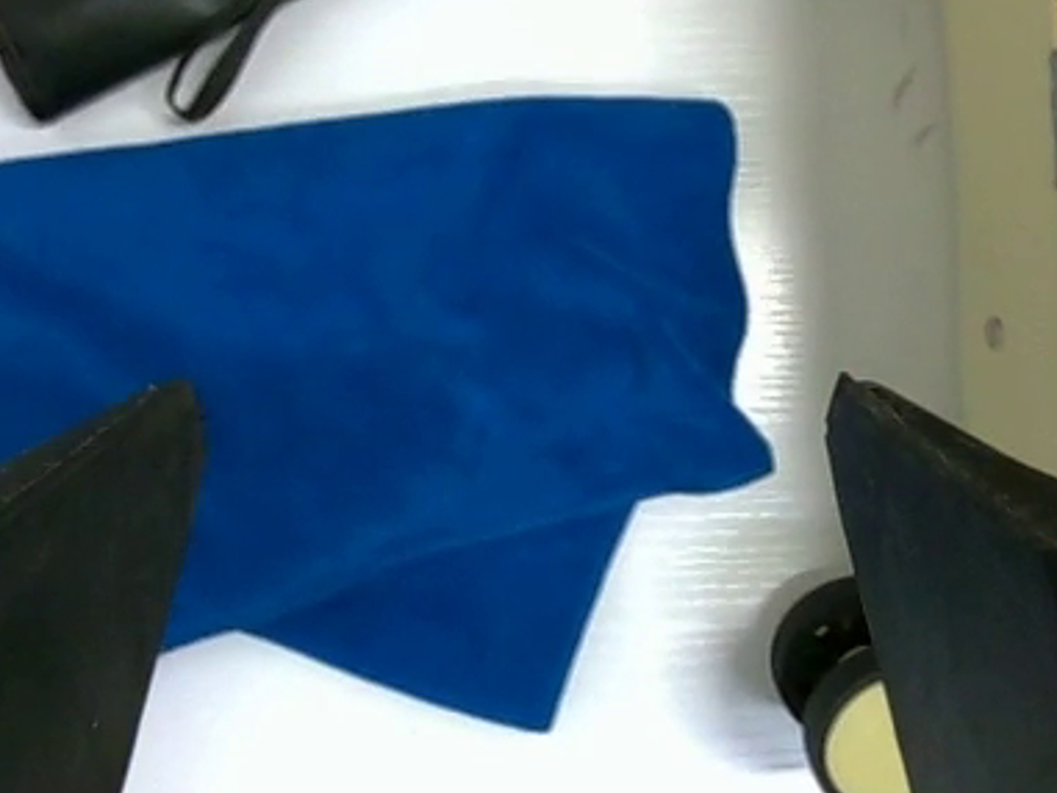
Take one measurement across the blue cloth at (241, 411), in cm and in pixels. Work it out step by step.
Real size ≈ 15.2 cm
Endpoints: (211, 137), (266, 639)
Size in pixels = √((266 − 211)² + (639 − 137)²) = 505 px
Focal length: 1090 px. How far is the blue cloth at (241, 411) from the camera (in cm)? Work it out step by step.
Distance from the camera = focal length × real size / size in pixels = 1090 × 15.2 / 505 = 32.8 cm
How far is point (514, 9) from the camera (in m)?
0.353
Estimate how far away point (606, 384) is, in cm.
33.1
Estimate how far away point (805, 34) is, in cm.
36.2
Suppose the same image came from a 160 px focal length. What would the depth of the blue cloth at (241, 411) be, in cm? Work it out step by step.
Distance from the camera = focal length × real size / size in pixels = 160 × 15.2 / 505 = 4.8 cm
